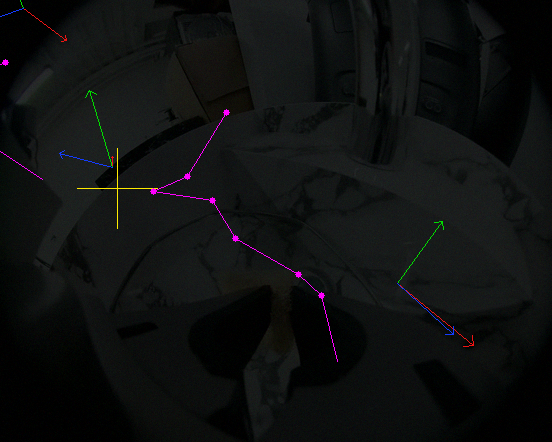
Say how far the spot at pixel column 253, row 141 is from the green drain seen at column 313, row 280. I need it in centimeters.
20.7 centimetres
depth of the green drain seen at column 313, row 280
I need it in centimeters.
15.4 centimetres
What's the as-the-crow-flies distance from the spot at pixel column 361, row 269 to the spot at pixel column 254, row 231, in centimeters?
17.0 centimetres
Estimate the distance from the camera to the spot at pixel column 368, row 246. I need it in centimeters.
9.4 centimetres
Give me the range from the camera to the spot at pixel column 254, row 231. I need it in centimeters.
22.4 centimetres
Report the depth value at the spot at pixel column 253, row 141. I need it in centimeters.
16.6 centimetres
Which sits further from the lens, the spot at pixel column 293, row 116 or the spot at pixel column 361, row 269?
the spot at pixel column 293, row 116
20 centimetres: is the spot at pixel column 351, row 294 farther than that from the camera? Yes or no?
no
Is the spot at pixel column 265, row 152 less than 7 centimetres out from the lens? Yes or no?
no
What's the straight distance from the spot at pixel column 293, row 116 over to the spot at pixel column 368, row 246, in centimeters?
17.7 centimetres
